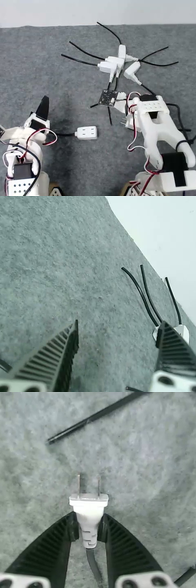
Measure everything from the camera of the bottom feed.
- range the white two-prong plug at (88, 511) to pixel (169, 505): 6.2 cm
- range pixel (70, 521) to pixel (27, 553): 3.1 cm
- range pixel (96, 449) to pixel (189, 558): 12.6 cm
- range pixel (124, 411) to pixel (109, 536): 7.3 cm
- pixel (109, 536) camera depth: 10.7 cm
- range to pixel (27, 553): 8.9 cm
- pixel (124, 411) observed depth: 10.7 cm
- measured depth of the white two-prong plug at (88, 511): 11.6 cm
